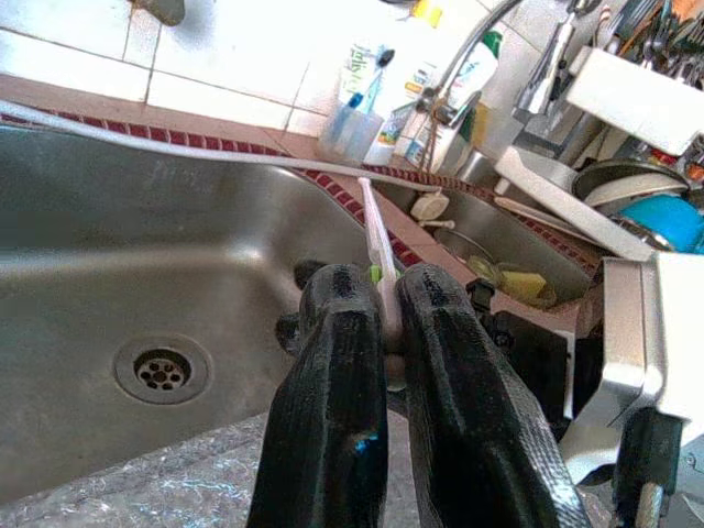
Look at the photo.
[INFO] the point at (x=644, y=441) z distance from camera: 11.3 centimetres
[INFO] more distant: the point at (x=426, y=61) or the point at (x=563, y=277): the point at (x=563, y=277)
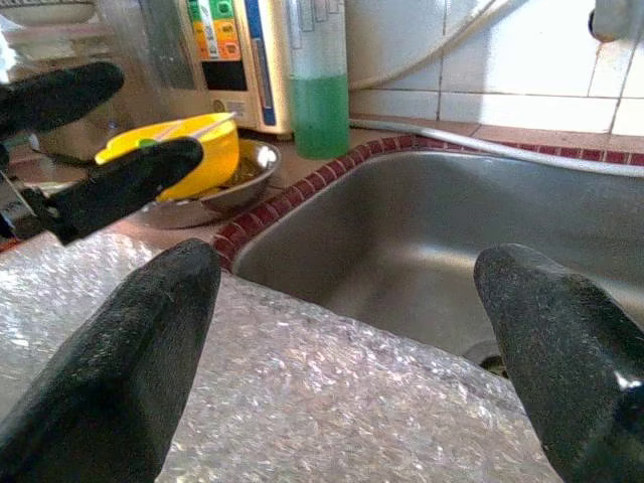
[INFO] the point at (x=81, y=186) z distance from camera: 17.7 centimetres
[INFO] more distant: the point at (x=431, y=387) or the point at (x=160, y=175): the point at (x=160, y=175)
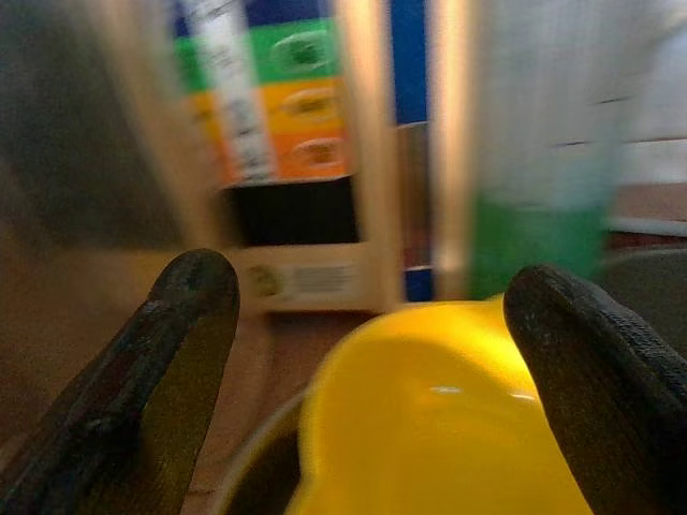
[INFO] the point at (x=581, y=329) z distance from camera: 7.6 centimetres
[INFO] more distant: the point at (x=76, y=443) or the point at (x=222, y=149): the point at (x=222, y=149)
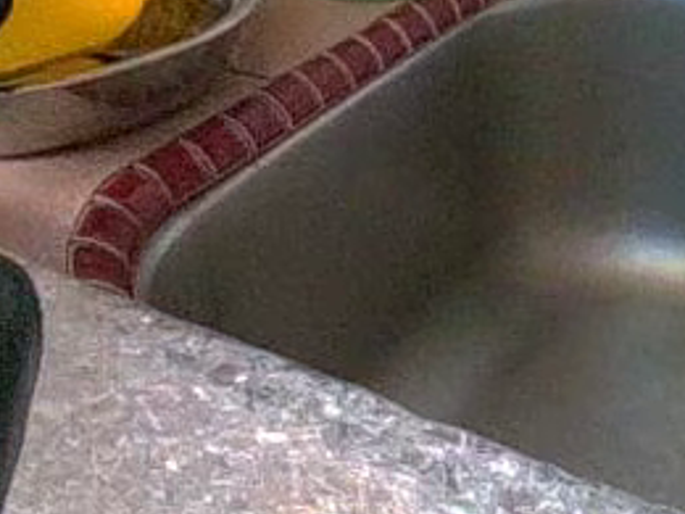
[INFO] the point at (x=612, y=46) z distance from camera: 47.1 centimetres
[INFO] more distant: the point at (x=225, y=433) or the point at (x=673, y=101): the point at (x=673, y=101)
